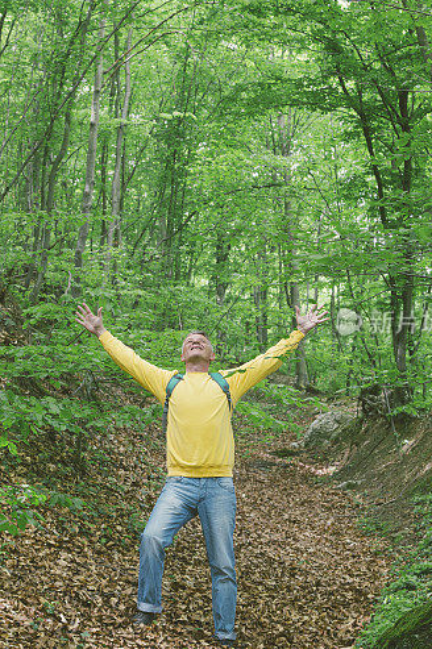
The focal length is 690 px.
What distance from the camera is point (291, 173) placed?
19735mm

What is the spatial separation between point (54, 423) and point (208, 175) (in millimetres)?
11406

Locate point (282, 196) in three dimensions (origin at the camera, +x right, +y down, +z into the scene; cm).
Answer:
(152, -294, 1586)

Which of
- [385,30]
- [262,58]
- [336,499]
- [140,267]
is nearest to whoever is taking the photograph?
[385,30]

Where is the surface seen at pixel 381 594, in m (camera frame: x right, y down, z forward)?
(1.57, 2.57, 6.62)

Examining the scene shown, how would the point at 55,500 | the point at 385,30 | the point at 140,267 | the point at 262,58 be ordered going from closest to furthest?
1. the point at 55,500
2. the point at 385,30
3. the point at 262,58
4. the point at 140,267

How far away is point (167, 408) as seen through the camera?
570 centimetres

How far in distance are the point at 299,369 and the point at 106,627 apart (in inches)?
905

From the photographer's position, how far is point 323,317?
5976 mm

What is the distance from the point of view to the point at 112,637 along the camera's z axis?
207 inches

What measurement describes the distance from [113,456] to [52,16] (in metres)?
10.6

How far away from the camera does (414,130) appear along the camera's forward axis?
10.3 meters

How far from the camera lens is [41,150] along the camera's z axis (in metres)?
15.6

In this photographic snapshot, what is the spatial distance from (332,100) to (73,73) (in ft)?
15.5

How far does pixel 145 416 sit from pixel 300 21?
25.6 feet

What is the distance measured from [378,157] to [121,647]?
397 inches

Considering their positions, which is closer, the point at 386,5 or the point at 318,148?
the point at 386,5

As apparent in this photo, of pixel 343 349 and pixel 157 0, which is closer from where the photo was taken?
pixel 157 0

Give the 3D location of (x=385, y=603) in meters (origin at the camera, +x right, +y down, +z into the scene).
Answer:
(1.43, 2.36, 5.89)

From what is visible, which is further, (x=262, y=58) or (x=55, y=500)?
(x=262, y=58)

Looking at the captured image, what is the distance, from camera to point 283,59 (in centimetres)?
2006

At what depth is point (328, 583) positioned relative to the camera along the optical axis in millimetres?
7489

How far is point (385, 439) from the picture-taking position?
47.4 feet
